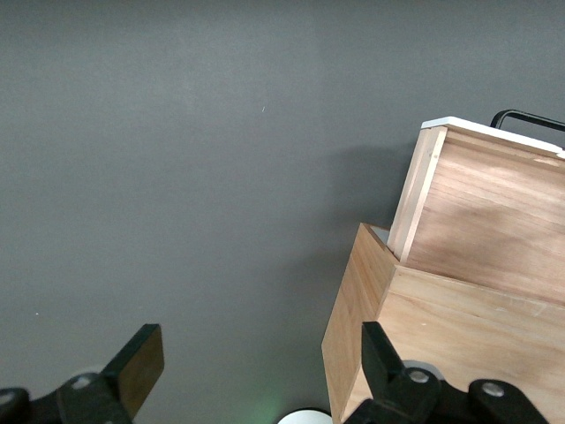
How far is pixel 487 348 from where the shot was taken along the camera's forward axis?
1.385 feet

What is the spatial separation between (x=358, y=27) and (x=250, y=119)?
22.0 centimetres

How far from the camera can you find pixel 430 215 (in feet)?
1.577

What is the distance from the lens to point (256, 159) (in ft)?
1.907

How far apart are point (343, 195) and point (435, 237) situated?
0.558 ft

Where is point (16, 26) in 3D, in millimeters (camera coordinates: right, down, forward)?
(-422, -296, 535)

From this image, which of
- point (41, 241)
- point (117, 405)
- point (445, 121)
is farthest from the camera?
point (41, 241)

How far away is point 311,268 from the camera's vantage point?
2.065ft

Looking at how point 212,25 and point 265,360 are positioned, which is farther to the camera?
point 265,360

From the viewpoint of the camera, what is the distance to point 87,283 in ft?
2.115

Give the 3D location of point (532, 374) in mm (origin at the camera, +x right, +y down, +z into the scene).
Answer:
(313, 200, 429)

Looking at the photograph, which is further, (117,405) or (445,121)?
(445,121)

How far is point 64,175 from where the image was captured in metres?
0.593

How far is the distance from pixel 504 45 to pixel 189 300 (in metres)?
0.687

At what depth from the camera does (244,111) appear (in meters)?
0.561

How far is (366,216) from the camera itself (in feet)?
1.983

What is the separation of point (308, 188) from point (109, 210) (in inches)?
14.06

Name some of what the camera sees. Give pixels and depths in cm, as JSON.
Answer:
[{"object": "box", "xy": [459, 353], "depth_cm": 42.5}]
